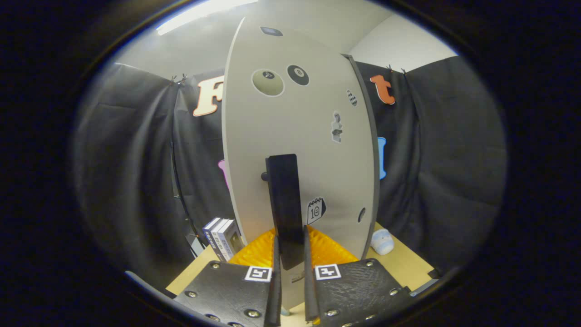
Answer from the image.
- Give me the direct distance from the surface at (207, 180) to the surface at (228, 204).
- I'd say 19 cm.
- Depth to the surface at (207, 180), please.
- Roughly 73 cm from the viewpoint.
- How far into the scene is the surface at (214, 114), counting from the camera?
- Somewhere near 67 cm.
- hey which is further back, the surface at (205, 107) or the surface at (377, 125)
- That would be the surface at (377, 125).
